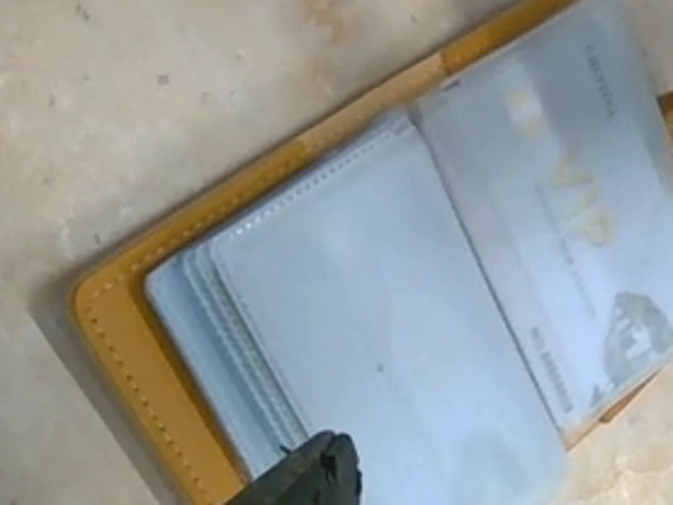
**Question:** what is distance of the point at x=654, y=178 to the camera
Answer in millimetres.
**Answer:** 256 millimetres.

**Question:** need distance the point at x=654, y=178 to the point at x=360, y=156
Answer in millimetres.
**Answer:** 86 millimetres.

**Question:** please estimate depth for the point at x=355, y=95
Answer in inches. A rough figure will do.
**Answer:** 9 inches.

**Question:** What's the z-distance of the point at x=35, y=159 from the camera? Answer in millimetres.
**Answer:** 192 millimetres.

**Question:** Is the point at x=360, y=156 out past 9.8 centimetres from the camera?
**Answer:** Yep.

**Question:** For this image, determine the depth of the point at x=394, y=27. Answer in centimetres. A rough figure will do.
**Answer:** 24 centimetres.

